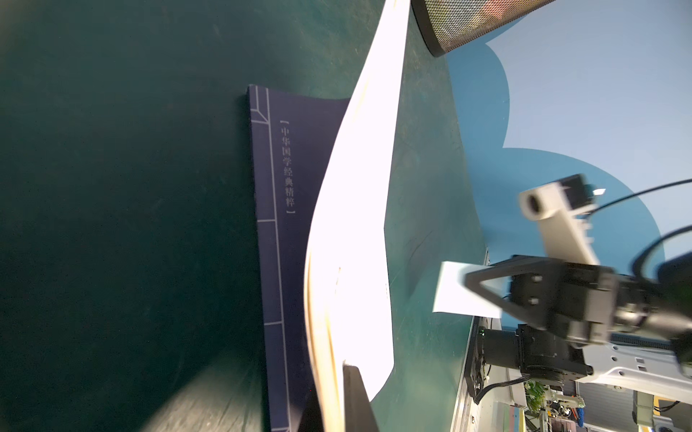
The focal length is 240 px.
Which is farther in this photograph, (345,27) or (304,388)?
(345,27)

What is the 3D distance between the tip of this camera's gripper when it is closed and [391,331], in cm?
13.9

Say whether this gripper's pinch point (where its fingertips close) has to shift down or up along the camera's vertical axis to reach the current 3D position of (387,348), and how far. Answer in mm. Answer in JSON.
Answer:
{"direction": "down", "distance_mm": 51}

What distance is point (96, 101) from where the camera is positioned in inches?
3.24

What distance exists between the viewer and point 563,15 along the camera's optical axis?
45.3cm

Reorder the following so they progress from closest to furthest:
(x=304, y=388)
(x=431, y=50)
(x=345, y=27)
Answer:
(x=304, y=388) → (x=345, y=27) → (x=431, y=50)

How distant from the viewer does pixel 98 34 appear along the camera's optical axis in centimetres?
8.4

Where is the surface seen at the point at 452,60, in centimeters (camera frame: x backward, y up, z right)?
(-53.5, 34.1, 24.4)

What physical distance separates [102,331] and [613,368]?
570mm

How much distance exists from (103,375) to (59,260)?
0.037 metres

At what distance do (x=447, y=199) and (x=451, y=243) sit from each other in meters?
0.068

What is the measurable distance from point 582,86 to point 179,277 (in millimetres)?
700

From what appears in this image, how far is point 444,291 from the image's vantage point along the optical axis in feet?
0.857

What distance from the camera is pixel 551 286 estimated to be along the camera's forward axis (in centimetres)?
23.8

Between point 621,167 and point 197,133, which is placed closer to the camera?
point 197,133

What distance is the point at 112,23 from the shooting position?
0.087 meters

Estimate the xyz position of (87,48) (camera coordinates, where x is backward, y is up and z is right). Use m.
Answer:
(-0.082, 0.056, -0.086)

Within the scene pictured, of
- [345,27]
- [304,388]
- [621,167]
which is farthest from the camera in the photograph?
[621,167]

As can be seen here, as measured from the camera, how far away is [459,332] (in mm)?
385

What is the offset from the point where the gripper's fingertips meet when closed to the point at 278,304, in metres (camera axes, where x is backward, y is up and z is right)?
(-0.032, 0.011, -0.034)

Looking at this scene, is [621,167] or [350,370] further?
[621,167]

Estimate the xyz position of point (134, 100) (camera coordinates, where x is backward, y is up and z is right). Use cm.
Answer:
(-9.0, 4.3, -7.8)

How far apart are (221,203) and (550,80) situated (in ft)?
2.158

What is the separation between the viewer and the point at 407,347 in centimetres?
24.3

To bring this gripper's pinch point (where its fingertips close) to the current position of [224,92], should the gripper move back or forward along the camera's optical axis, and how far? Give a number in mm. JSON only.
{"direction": "forward", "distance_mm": 22}

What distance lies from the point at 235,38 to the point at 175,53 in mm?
35

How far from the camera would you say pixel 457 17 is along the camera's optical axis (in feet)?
1.167
